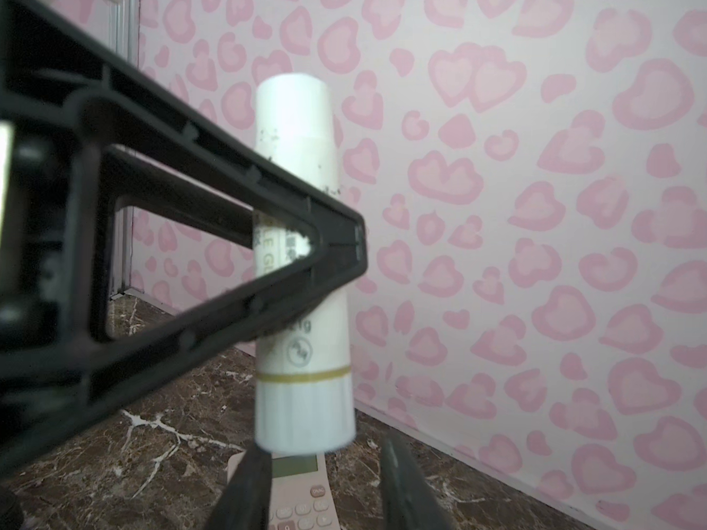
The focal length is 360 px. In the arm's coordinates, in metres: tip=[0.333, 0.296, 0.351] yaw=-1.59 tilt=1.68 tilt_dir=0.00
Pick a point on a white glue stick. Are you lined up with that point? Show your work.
White glue stick: at (304, 421)
Going straight down, the gripper lands at: (321, 427)
Error right in the picture ≈ -0.006 m
Error up in the picture ≈ -0.010 m
Picture right, in the arm's axes = (cos(yaw), sin(yaw)) = (cos(-1.59), sin(-1.59)) = (-0.019, -1.000)
Picture up, in the arm's axes = (-sin(yaw), cos(yaw)) = (1.000, -0.019)
Move = error right * picture right + error up * picture up = -0.006 * (-0.019, -1.000) + (-0.010) * (1.000, -0.019) = (-0.010, 0.006) m
New position = tip + move = (0.333, 0.296) + (-0.010, 0.006) = (0.323, 0.302) m
Length of the move = sqrt((-0.010)^2 + 0.006^2) = 0.012 m
Lined up (within 0.02 m)? 0.012 < 0.02, so yes
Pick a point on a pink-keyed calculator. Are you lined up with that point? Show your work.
Pink-keyed calculator: at (304, 518)
Going straight down, the gripper lands at: (321, 427)
Error right in the picture ≈ 0.039 m (measured parallel to the ground, though from here the point appears left of the landing spot)
Error up in the picture ≈ 0.189 m (measured parallel to the ground, though from here the point appears below the landing spot)
Picture right, in the arm's axes = (cos(yaw), sin(yaw)) = (cos(-1.59), sin(-1.59)) = (-0.019, -1.000)
Picture up, in the arm's axes = (-sin(yaw), cos(yaw)) = (1.000, -0.019)
Move = error right * picture right + error up * picture up = 0.039 * (-0.019, -1.000) + 0.189 * (1.000, -0.019) = (0.188, -0.043) m
New position = tip + move = (0.333, 0.296) + (0.188, -0.043) = (0.521, 0.253) m
Length of the move = sqrt(0.188^2 + (-0.043)^2) = 0.193 m
Lined up (within 0.02 m)? 0.193 >= 0.02, so no
